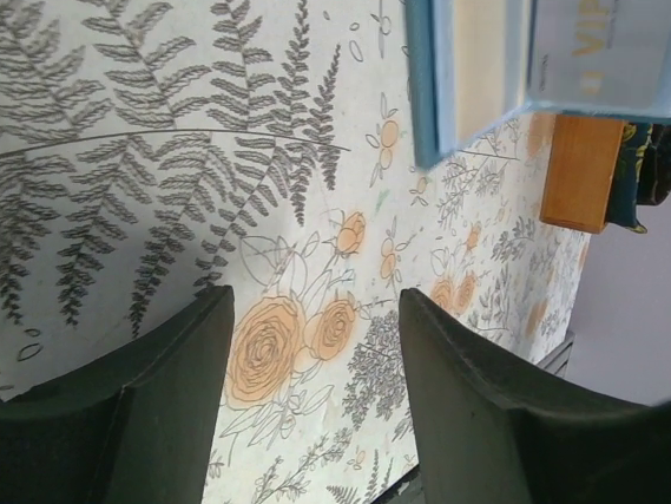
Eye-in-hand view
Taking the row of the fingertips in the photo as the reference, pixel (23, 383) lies below it.
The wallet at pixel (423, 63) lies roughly 11.3 cm from the fingertips.
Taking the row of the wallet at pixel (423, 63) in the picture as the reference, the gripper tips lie below it.
